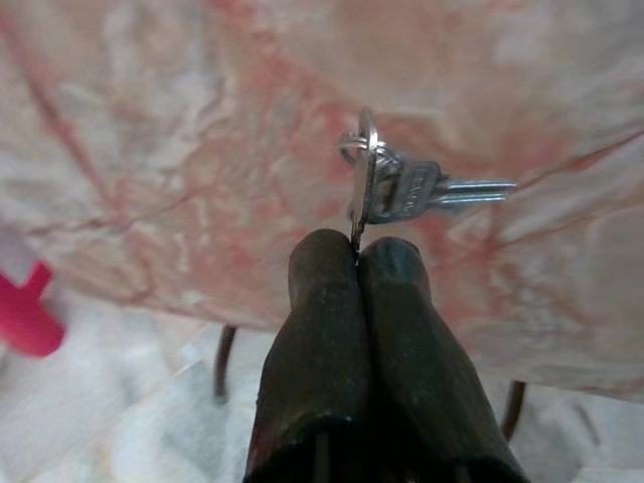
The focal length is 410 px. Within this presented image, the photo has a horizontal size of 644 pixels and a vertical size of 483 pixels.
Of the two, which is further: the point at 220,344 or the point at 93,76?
the point at 220,344

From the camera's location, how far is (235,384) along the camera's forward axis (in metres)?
0.733

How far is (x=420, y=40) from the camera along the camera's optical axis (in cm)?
20.7

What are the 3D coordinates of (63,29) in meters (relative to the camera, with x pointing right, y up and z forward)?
(-0.153, 0.128, 0.241)

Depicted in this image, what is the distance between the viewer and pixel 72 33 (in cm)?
24.3

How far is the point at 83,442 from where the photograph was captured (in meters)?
0.680

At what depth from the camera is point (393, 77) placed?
0.227 metres

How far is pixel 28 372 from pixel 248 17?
0.819 meters

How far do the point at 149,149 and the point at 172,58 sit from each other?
0.290 ft

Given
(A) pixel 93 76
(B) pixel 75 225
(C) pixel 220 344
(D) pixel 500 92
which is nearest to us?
(D) pixel 500 92

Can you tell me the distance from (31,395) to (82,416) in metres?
0.109

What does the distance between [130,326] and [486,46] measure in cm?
79.0

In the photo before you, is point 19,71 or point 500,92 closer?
point 500,92

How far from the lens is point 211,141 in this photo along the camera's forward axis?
11.49 inches

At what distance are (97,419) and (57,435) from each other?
0.063 m

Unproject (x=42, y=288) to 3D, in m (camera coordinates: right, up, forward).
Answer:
(-0.555, -0.087, 0.810)

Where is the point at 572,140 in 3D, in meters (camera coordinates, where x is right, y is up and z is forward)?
(0.146, 0.061, 0.235)

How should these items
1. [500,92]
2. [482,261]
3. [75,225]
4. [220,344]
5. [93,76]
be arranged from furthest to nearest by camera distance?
[220,344] → [75,225] → [482,261] → [93,76] → [500,92]

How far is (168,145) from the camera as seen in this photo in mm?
303

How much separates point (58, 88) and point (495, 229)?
0.328m

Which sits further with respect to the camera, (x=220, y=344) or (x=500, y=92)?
(x=220, y=344)

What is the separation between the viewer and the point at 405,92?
0.233m

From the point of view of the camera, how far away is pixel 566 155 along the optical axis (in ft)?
0.801
